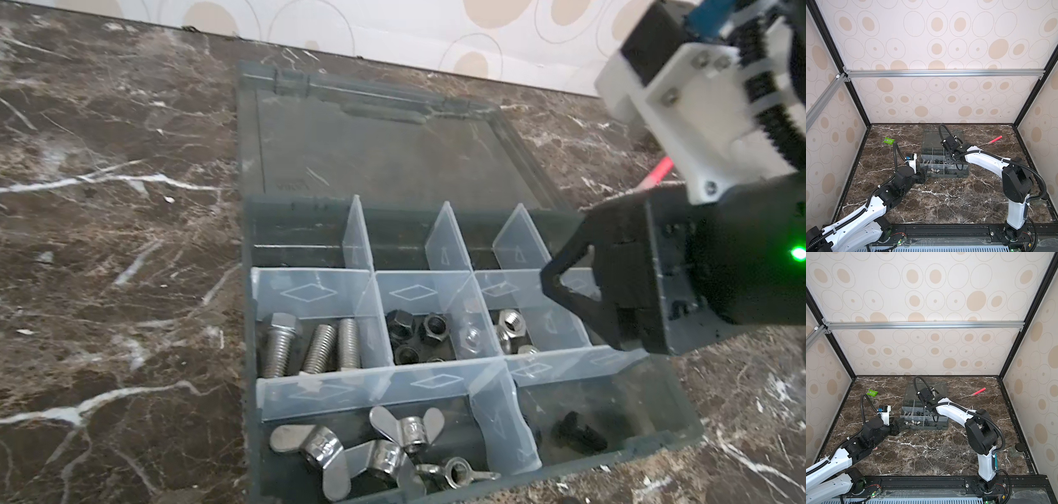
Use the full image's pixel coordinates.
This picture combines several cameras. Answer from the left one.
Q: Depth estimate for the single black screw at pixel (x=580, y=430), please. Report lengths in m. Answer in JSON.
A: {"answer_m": 0.295}
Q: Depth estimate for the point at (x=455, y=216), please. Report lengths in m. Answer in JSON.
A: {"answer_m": 0.353}
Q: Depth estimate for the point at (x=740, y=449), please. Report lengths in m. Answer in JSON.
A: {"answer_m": 0.351}
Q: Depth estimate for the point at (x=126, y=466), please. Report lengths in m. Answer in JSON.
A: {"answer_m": 0.226}
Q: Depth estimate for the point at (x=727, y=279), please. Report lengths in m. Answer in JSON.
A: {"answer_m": 0.169}
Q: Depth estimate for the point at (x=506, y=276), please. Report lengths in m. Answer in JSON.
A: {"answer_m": 0.313}
